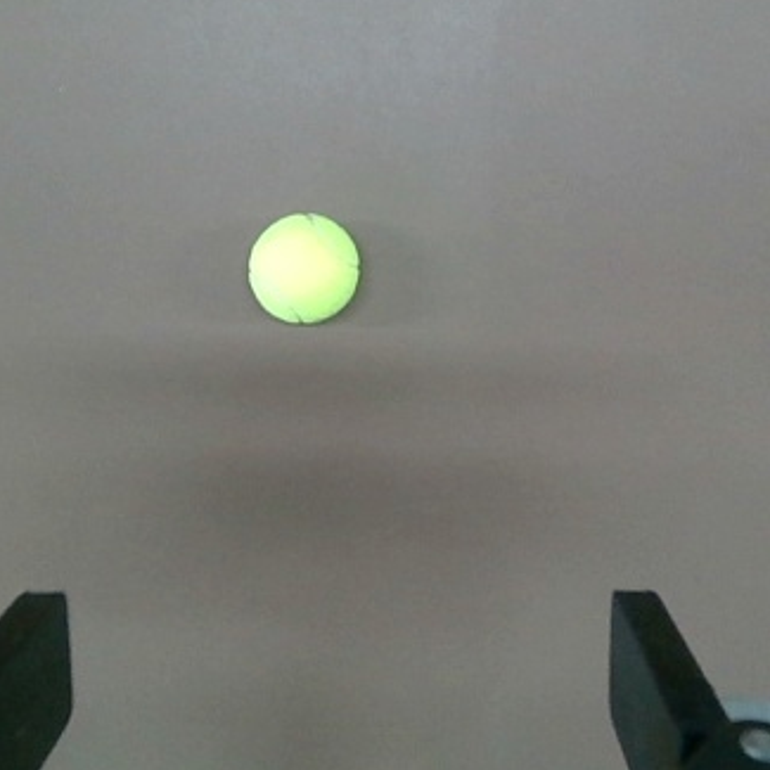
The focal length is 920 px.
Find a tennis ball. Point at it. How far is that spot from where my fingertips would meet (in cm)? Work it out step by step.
Where the fingertips would meet: pixel (343, 606), depth: about 16.4 cm
Tennis ball: pixel (306, 266), depth: about 53.6 cm
Forward = object depth - fingertip depth = 53.6 - 16.4 = 37.2 cm
Right of the fingertips: about -4.4 cm
Down from the fingertips: about -5.8 cm
Straight-line distance = sqrt(forward^2 + right^2 + down^2) = sqrt(37.2^2 + (-4.4)^2 + (-5.8)^2) = 37.9 cm
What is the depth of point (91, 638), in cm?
60.9
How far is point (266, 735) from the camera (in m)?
0.621
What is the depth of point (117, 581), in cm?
60.6
